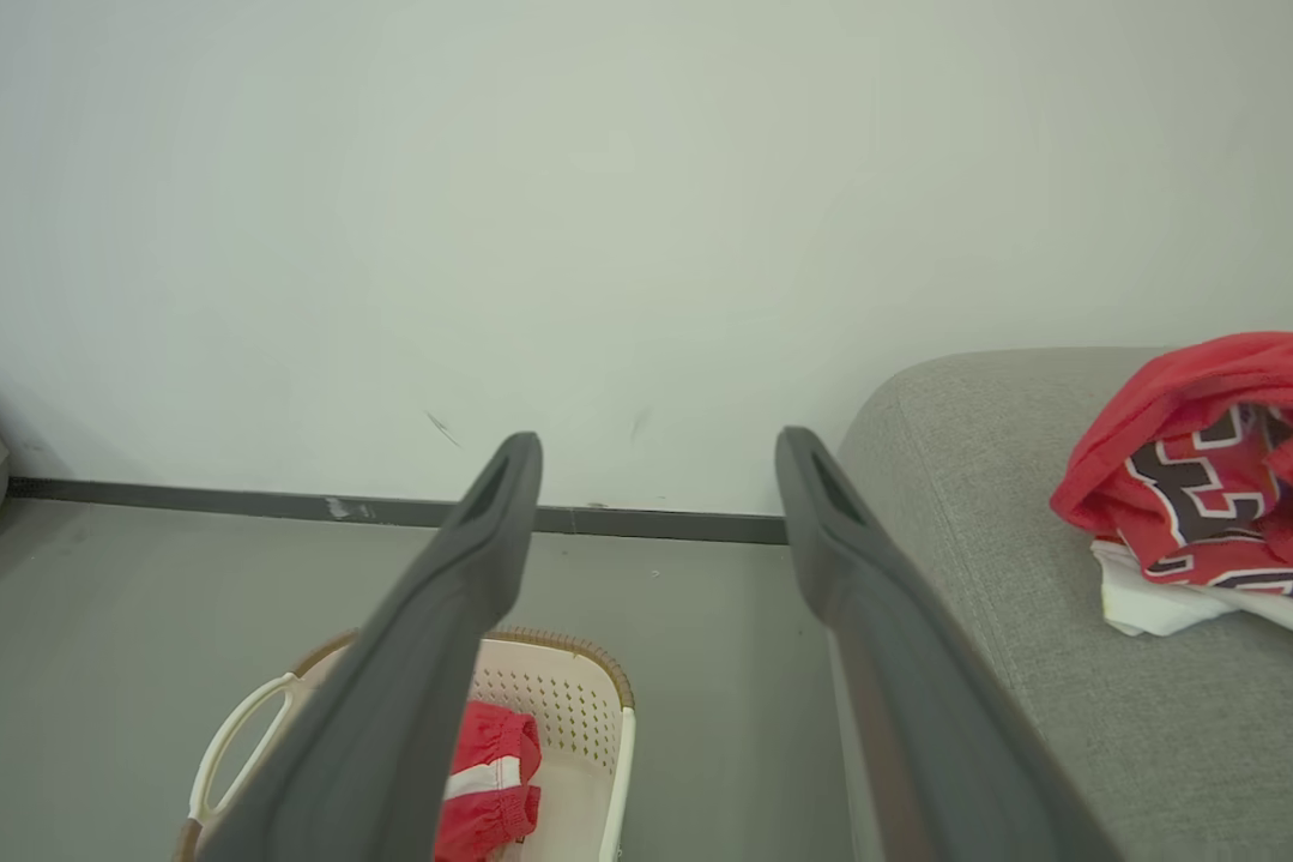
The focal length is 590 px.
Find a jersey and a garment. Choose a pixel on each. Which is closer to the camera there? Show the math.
Jersey: at (1237, 465), depth ≈ 21.6 cm
Garment: at (489, 765), depth ≈ 45.3 cm
Comparison: 21.6 < 45.3
Closer to the camera: jersey
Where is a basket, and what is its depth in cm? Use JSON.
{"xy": [579, 653], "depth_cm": 47.6}
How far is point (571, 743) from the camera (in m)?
0.533
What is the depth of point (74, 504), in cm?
93.8
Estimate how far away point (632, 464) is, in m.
0.714
